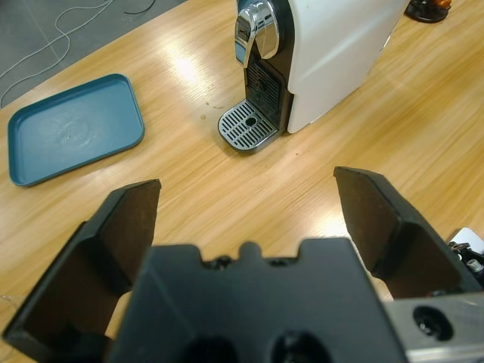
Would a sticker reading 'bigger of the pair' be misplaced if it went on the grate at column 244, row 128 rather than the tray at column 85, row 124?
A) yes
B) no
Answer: A)
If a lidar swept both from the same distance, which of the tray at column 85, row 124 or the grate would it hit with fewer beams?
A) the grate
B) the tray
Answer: A)
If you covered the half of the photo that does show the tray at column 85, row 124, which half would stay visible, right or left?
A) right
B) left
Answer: A)
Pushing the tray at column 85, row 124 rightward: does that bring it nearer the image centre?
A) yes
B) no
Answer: A)
